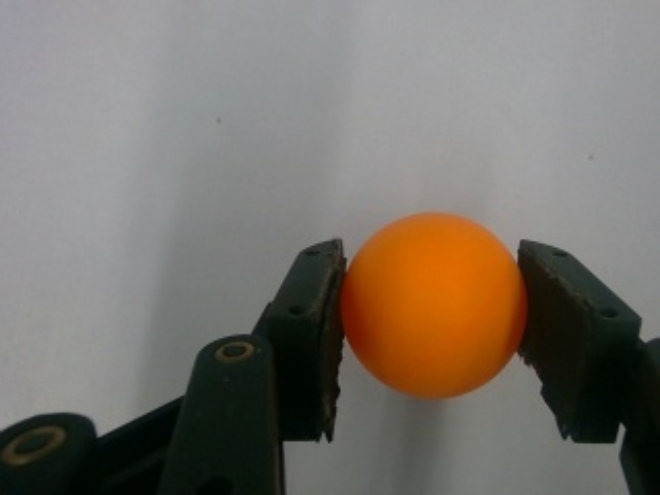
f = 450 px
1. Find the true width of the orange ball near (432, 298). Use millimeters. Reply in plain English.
Side to side, the width of the orange ball near (432, 298) is about 34 millimetres.
